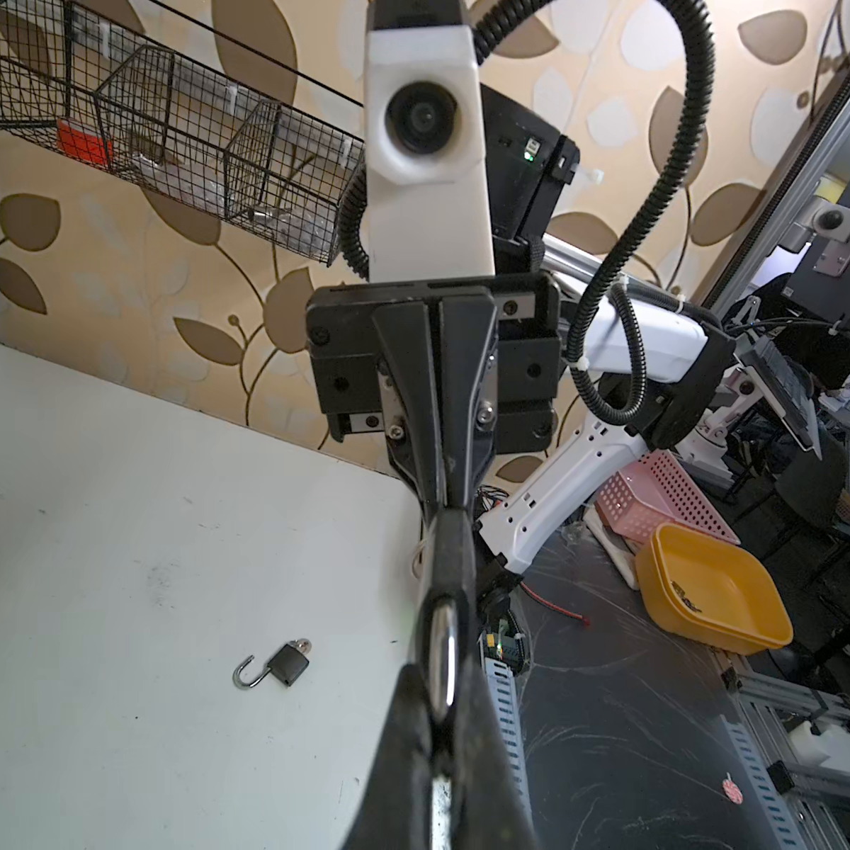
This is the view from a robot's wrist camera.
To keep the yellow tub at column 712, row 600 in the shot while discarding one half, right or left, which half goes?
Left.

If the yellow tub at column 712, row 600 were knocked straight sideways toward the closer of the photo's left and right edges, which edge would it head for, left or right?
Right.

